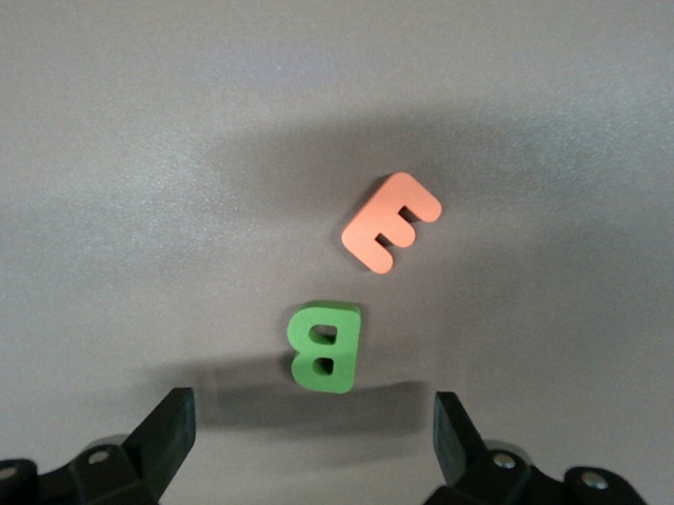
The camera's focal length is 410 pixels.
With respect to the gripper tips, the lateral displacement of the green letter is 4 mm right.
The green letter lies at roughly 153 mm from the camera.
The up/down offset of the green letter from the tool axis, in the tool frame, is 23 mm up.
